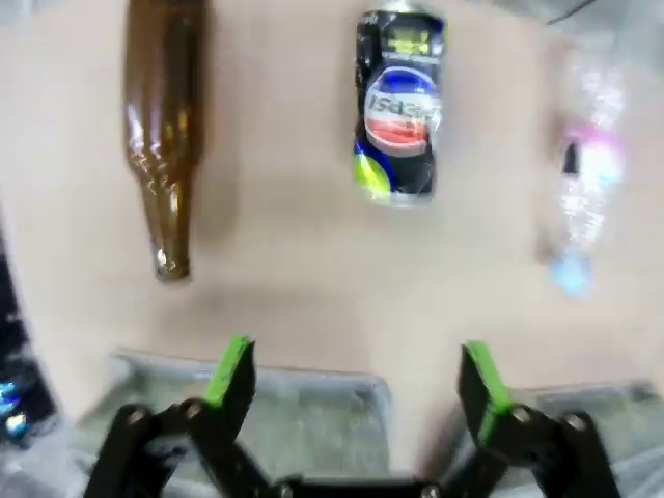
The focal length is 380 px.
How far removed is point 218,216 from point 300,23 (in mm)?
150

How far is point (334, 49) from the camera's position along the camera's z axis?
0.736ft

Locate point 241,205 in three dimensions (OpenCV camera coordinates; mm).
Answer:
(-66, -35, 265)

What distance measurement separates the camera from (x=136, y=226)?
273 millimetres

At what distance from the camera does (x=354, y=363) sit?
0.317 m

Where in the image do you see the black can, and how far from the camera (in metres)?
[397,105], 0.196 metres

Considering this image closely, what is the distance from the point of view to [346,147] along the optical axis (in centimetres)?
24.9

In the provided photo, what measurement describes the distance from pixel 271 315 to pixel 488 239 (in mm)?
182

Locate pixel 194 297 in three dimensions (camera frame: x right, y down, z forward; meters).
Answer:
(-0.114, 0.035, 0.296)

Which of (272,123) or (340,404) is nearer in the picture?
(272,123)

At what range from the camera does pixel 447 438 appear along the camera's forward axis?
33.4cm

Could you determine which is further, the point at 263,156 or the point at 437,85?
the point at 263,156

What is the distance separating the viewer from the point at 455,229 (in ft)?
0.883

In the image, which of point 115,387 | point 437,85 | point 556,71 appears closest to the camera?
point 437,85

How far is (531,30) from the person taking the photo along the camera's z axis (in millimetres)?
211

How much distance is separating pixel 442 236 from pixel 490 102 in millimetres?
105

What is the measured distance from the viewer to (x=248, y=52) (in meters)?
0.225
